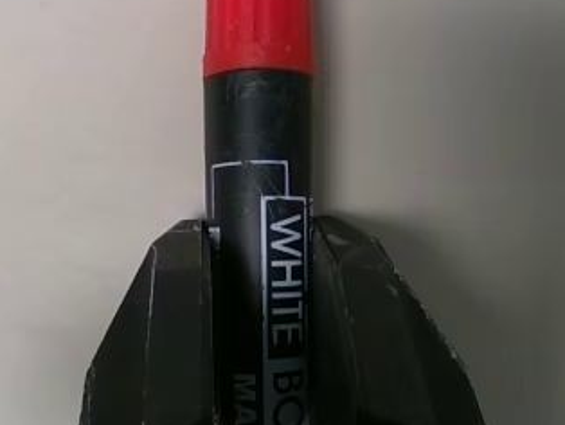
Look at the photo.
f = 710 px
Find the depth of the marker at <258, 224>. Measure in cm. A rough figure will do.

11 centimeters

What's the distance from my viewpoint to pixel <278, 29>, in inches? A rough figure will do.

4 inches

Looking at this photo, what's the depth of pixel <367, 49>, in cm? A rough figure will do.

13 centimeters

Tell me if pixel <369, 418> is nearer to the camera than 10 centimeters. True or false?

true

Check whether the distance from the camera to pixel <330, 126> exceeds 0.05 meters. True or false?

true

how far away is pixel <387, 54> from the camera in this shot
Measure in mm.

130 millimeters

